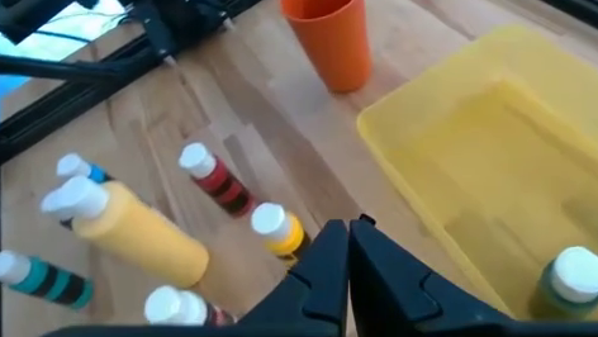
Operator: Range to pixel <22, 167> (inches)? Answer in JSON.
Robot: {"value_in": 25}
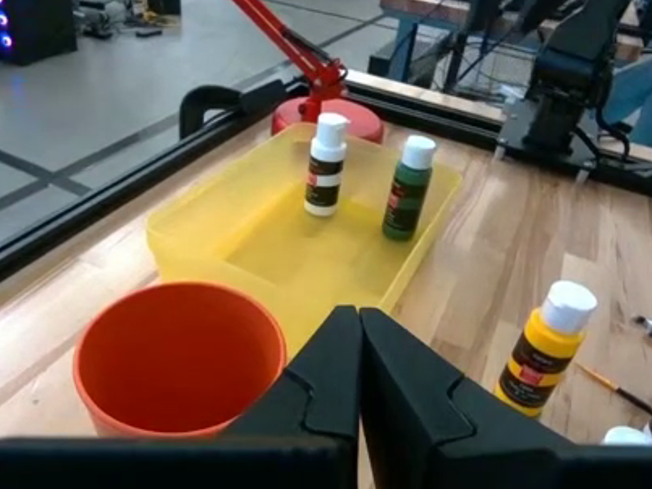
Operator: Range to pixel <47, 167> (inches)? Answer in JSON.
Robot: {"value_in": 84}
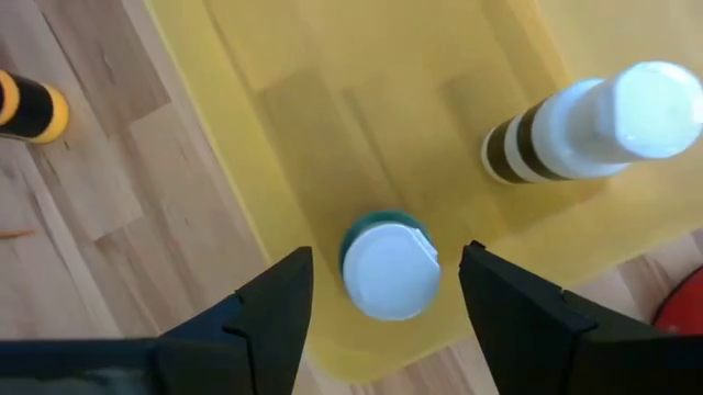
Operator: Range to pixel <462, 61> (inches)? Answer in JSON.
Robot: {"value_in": 8}
